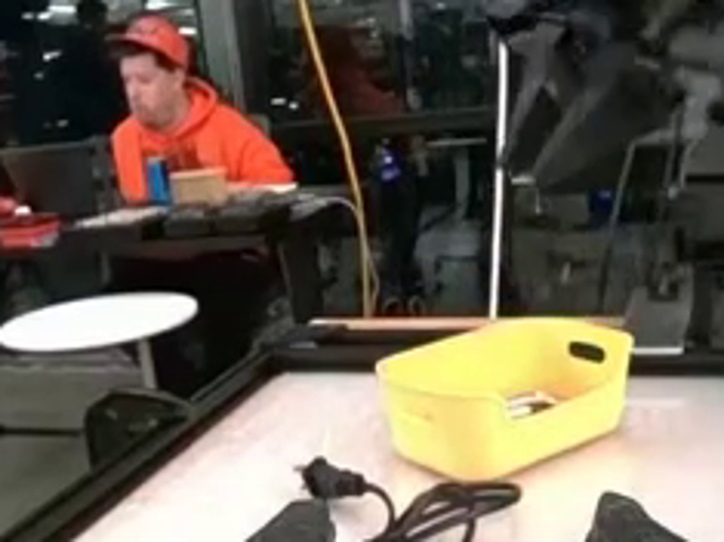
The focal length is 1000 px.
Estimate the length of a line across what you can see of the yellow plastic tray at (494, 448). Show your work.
True size: about 16.1 cm
Edges: (393, 433), (631, 357)
Apparent size = sqrt((631 - 393)^2 + (433 - 357)^2) = 250 px
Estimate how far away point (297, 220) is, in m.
2.45
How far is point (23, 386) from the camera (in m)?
3.85
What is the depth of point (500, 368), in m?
0.69
